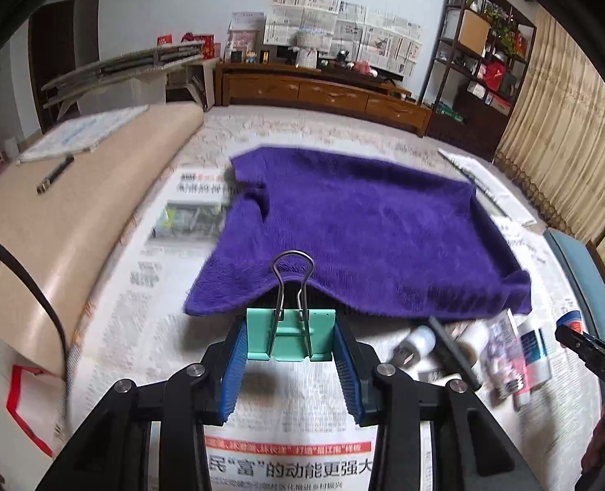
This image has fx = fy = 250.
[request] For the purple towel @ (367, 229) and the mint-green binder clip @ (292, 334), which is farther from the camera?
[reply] the purple towel
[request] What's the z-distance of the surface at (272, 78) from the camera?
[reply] 158.8 cm
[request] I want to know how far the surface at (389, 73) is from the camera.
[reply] 165.1 cm
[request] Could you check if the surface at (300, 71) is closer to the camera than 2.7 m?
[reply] yes
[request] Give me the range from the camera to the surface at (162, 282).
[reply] 18.2 cm
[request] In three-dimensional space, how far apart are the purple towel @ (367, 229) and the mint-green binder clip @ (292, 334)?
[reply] 17.5 cm
